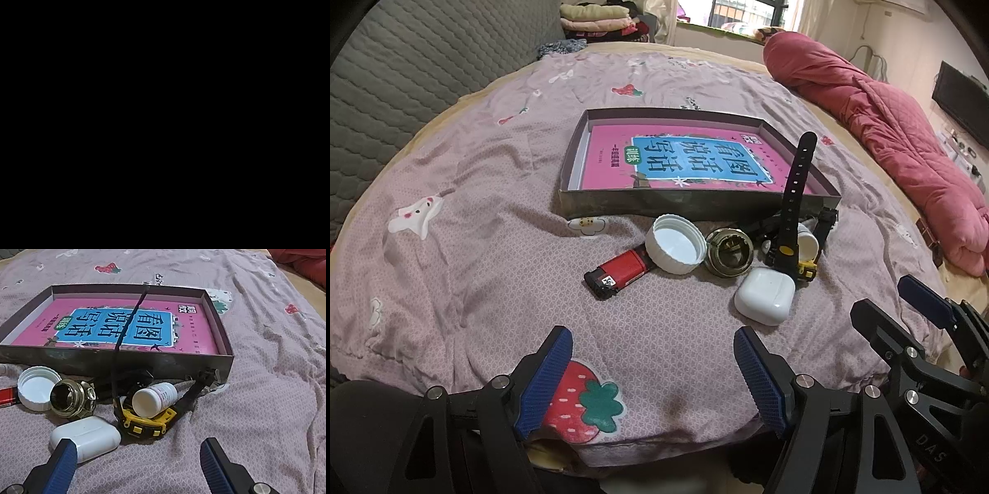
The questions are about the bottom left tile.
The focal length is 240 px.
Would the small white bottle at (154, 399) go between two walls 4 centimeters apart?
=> Yes
